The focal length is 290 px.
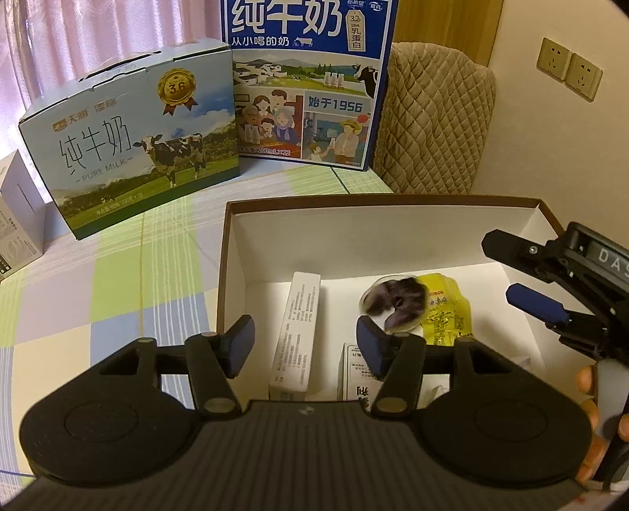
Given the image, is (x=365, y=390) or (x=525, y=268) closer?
(x=525, y=268)

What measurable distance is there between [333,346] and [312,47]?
361mm

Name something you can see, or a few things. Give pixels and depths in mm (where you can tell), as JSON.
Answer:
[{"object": "small white carton", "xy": [352, 374], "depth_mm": 215}, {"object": "open cardboard box", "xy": [225, 252], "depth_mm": 202}, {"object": "white box", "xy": [20, 220]}, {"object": "quilted beige cover", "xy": [436, 122], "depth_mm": 566}, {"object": "long white carton", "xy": [297, 326], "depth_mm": 225}, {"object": "checked tablecloth", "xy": [118, 291], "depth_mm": 295}]

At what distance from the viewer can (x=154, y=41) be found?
0.834 m

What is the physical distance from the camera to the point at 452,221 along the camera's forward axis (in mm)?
272

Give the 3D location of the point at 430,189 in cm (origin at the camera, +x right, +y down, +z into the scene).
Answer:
(32.7, -16.2, 71.6)

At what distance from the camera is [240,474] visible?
4.0 centimetres

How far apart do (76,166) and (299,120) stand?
1.044 ft

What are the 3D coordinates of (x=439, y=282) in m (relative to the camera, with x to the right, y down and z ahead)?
(0.144, 0.034, 0.295)

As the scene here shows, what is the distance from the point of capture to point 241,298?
0.264 meters

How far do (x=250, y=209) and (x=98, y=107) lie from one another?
0.754 ft

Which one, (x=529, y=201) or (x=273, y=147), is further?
(x=273, y=147)

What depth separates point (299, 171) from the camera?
0.453 meters

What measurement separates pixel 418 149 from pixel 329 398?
533 millimetres

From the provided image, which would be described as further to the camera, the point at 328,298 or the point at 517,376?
the point at 328,298

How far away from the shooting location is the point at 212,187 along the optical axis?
41.8 centimetres

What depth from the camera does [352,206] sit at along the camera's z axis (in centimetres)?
24.3

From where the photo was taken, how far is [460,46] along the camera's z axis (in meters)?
0.495
